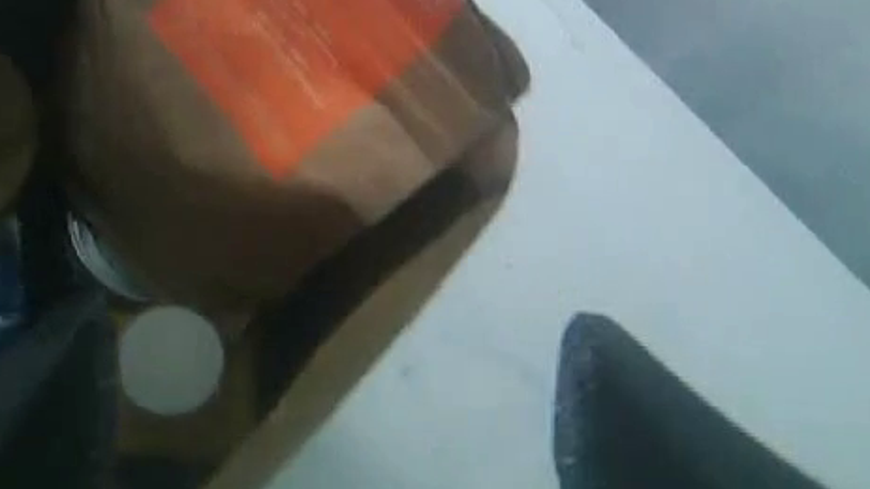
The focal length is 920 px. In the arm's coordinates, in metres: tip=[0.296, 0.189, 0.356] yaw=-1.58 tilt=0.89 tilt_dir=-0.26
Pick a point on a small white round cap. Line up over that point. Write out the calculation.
Small white round cap: pixel (173, 360)
Spot straight below the gripper: (200, 471)
Offset right in the picture: about 0.006 m, after correcting for the viewing angle (in raw pixels, the point is left of the landing spot)
Offset up in the picture: about 0.047 m
Picture right, in the arm's axes = (cos(yaw), sin(yaw)) = (cos(-1.58), sin(-1.58)) = (-0.009, -1.000)
Picture up, in the arm's axes = (-sin(yaw), cos(yaw)) = (1.000, -0.009)
Move = offset right * picture right + offset up * picture up = 0.006 * (-0.009, -1.000) + 0.047 * (1.000, -0.009) = (0.047, -0.006) m
Goal = tip + move = (0.296, 0.189) + (0.047, -0.006) = (0.343, 0.183) m
Length of the move = sqrt(0.047^2 + (-0.006)^2) = 0.047 m
Lined up to begin with (within 0.02 m)? 0.047 >= 0.02, so no
